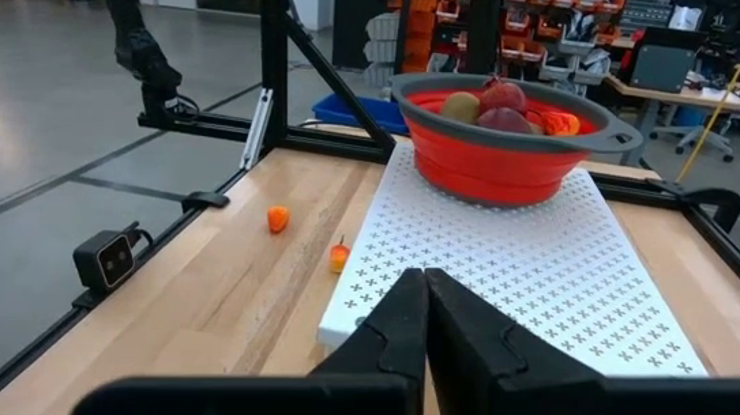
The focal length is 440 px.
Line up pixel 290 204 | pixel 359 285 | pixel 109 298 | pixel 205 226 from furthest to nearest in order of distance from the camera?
pixel 290 204, pixel 205 226, pixel 109 298, pixel 359 285

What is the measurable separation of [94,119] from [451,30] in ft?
8.860

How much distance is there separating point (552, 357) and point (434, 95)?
16.92 inches

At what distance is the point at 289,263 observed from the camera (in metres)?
0.521

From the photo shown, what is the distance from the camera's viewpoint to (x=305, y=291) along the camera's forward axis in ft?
1.571

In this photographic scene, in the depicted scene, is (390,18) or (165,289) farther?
(390,18)

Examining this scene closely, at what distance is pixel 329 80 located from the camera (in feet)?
2.513

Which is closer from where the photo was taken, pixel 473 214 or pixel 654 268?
pixel 473 214

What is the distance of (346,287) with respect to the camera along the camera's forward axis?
0.908 ft

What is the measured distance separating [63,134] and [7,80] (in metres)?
1.546

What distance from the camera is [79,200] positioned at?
231.4 centimetres

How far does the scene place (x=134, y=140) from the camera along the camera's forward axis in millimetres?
3072

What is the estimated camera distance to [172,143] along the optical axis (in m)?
3.099

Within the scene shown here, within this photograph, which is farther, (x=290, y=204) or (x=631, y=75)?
(x=631, y=75)

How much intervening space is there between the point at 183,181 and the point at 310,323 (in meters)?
2.430

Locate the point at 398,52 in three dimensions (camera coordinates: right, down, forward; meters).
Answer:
(0.195, -1.051, 2.985)

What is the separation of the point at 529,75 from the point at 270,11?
6.900 ft

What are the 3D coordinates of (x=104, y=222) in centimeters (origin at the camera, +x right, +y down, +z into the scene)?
(-129.3, 7.3, 215.4)

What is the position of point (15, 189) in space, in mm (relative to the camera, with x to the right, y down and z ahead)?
(-1892, -94, 2368)

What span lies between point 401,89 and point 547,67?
2.222 meters

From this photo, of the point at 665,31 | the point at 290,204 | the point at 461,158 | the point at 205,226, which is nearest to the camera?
the point at 461,158

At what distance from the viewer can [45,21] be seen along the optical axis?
5.688 meters

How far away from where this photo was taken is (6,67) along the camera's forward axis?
170.32 inches
